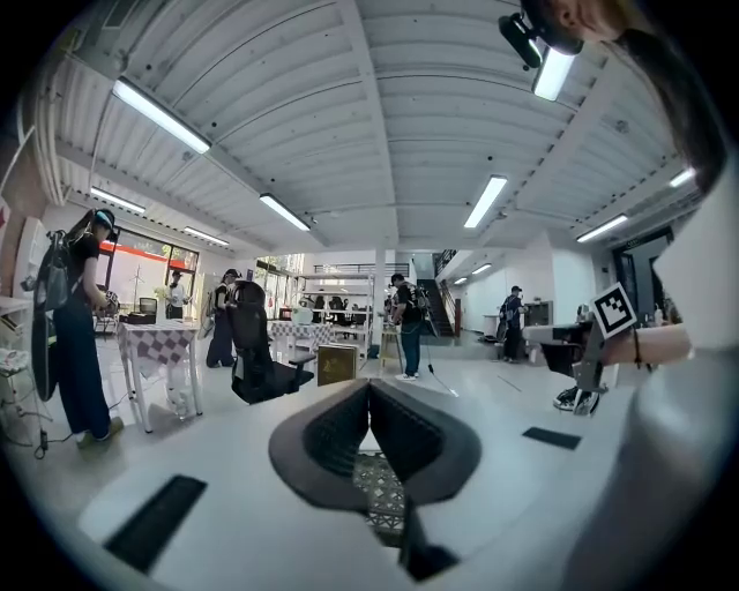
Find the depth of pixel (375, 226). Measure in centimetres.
375

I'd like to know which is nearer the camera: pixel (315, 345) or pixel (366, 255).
pixel (315, 345)

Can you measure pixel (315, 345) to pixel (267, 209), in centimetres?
276

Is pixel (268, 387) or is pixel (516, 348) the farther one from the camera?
pixel (516, 348)

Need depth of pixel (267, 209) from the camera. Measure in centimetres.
295

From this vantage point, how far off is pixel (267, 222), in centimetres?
345

